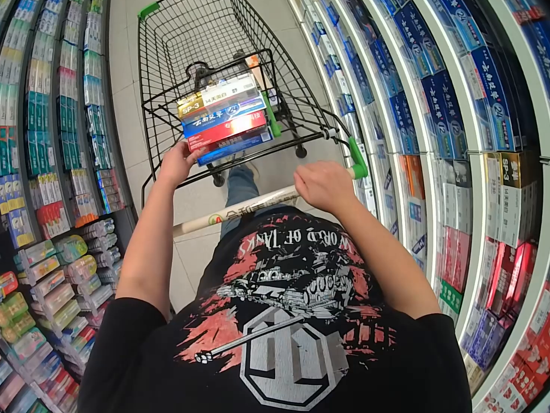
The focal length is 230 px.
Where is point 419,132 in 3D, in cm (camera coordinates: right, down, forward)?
(44.1, -22.7, 57.5)

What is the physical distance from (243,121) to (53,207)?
3.186ft

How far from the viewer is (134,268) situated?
12.67 inches

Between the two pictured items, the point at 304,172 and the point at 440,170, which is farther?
the point at 440,170

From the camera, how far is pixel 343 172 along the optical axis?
0.441 meters

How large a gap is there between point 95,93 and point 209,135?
3.911ft

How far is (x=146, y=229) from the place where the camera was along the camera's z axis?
1.213 feet

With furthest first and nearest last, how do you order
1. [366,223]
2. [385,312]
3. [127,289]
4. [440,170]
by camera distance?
[440,170]
[366,223]
[127,289]
[385,312]

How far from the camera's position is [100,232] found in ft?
3.355

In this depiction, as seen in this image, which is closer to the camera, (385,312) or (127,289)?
(385,312)

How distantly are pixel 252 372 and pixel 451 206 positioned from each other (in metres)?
0.661

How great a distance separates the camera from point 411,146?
67.9cm

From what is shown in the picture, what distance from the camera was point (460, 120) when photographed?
397mm

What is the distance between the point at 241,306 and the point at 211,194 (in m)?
1.120

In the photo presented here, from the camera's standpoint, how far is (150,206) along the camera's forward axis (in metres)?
0.402

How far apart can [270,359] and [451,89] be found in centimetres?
64.9

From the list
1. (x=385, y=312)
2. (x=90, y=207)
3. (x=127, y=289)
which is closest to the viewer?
(x=385, y=312)

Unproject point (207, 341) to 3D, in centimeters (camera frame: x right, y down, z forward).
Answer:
(-6.0, 12.5, 18.1)

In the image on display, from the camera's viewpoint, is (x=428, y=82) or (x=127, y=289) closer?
(x=127, y=289)

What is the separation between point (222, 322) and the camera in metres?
0.203

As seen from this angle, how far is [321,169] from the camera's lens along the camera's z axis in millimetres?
430

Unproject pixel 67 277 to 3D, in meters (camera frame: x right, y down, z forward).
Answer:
(-1.053, 0.353, 0.772)

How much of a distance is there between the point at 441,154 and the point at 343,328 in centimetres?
58.3
